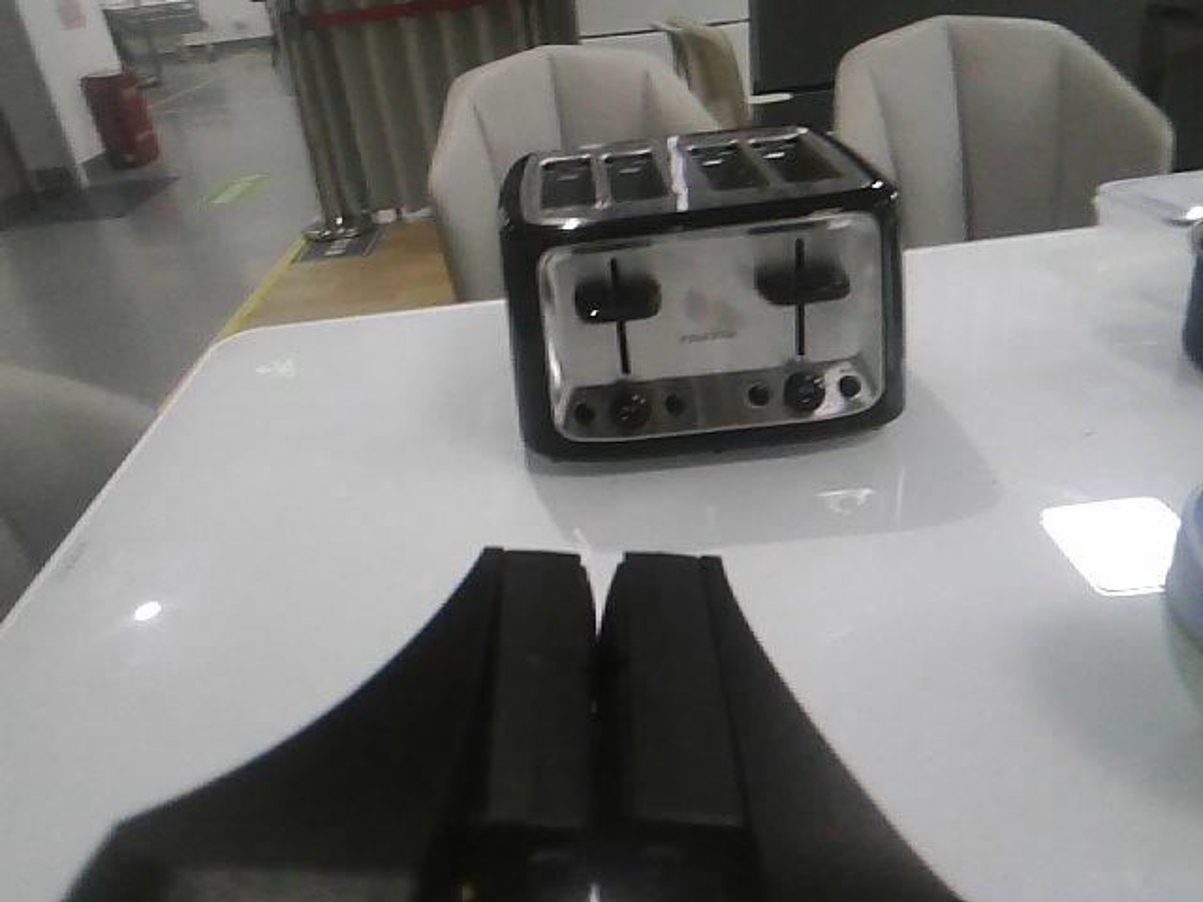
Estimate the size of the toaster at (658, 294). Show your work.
Physical size ≈ 24.5 cm
Edges: (507, 310), (898, 271)
Apparent size = √((898 − 507)² + (310 − 271)²) = 393 px
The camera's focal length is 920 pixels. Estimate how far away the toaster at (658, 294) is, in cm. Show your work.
Distance from the camera = focal length × physical size ÷ apparent size = 920 × 24.5 ÷ 393 = 57.4 cm
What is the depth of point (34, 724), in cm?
47.2
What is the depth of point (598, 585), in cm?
51.7
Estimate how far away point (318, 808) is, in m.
0.065
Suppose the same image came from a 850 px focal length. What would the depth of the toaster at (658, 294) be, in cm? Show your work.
Distance from the camera = focal length × physical size ÷ apparent size = 850 × 24.5 ÷ 393 = 53.0 cm
